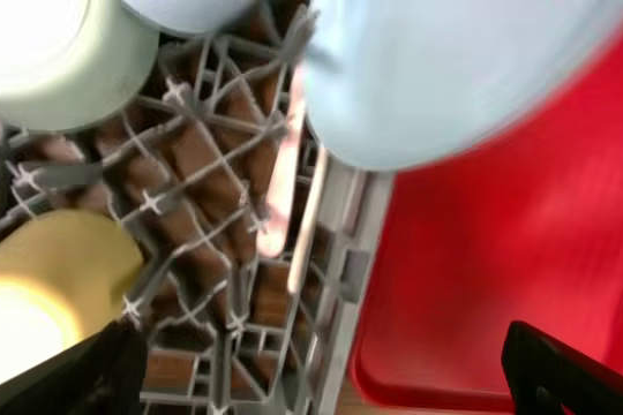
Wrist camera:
The lateral move that lines the hand up with the red tray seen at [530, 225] is 186mm right.
Moving straight along its axis, the tool tip reaches the level of the red tray after 227mm.
The TCP must translate sideways to align with the yellow cup, by 113mm left.
